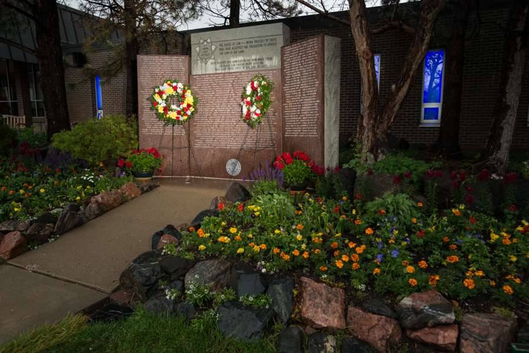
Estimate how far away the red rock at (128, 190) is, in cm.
553.5
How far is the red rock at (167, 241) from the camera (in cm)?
371.7
